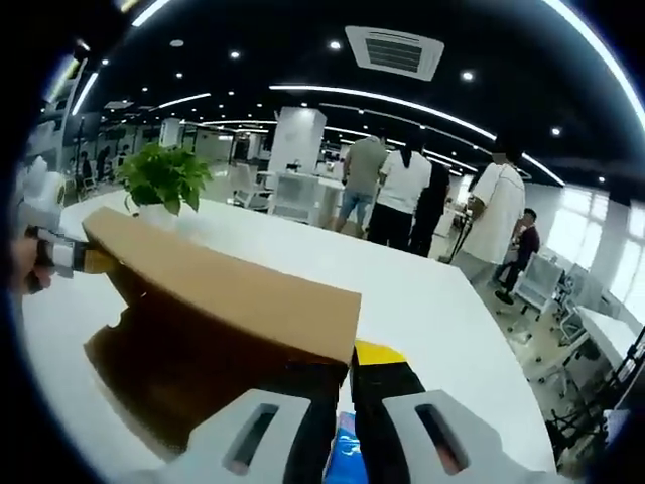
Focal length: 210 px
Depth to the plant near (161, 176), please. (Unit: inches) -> 17.1 in
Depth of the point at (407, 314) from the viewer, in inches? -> 19.6 in
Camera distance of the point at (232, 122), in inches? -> 200.8 in
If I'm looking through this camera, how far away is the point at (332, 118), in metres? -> 5.268 m
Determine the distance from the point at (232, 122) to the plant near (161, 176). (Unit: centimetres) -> 647.2 cm
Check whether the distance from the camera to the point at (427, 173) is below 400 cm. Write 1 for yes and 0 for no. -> 1
